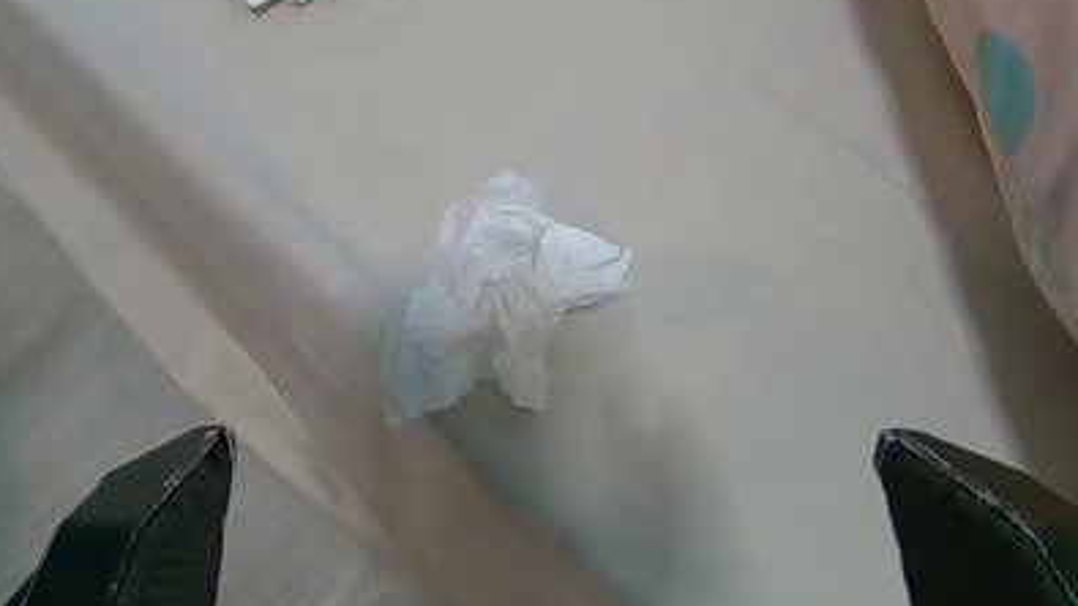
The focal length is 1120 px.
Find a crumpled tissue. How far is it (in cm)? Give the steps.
Location: (506, 301)
Edges: (431, 413), (557, 219)
Apparent size = sqrt((557 - 431)**2 + (413 - 219)**2) = 231 px
True size ~ 6.3 cm
Depth = focal length * true size / apparent size = 1120 * 6.3 / 231 = 30.5 cm
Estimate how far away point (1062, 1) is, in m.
0.238
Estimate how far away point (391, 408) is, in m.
0.312
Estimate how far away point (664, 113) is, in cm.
33.9
